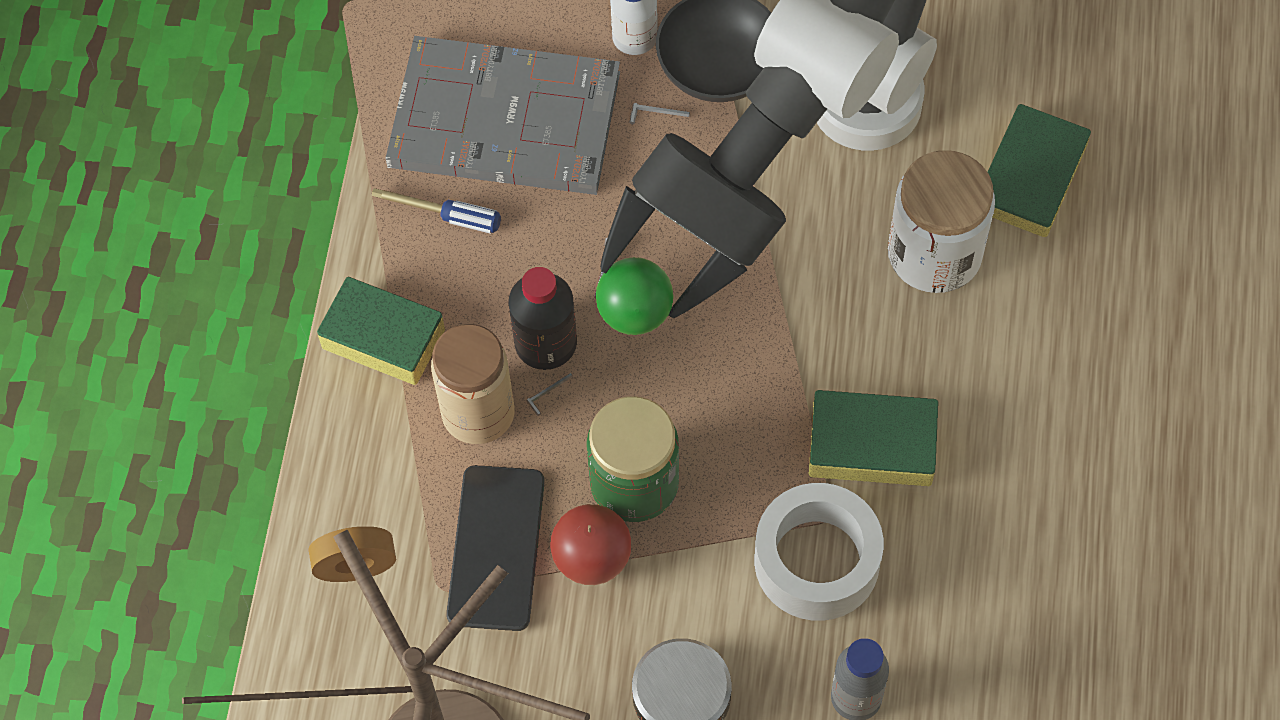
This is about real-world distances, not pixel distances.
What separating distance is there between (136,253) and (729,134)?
1442mm

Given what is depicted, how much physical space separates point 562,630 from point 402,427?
0.807ft

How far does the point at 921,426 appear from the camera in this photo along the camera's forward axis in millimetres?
2150

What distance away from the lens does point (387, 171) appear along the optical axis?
2312 millimetres

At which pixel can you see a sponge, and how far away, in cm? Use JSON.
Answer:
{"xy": [873, 438], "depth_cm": 214.6}

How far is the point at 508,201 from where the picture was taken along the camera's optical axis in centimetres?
229.6

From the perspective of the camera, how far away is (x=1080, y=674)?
2.09 m

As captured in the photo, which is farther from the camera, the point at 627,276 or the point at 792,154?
the point at 792,154

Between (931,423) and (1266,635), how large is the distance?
0.34m

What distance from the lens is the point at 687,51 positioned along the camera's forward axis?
7.742 feet

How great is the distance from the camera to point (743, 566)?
213.6 cm

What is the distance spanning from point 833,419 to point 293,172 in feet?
4.43

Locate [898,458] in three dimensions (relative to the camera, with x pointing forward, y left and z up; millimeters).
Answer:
(2137, -229, -87)

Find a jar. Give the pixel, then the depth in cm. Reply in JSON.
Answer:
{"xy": [941, 221], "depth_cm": 214.2}

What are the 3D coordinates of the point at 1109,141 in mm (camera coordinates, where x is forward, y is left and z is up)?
(2317, -451, 210)

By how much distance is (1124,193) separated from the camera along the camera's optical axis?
2292mm

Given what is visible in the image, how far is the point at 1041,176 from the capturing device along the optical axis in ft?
7.45

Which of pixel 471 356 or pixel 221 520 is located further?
pixel 221 520

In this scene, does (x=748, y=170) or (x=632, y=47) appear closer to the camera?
(x=748, y=170)
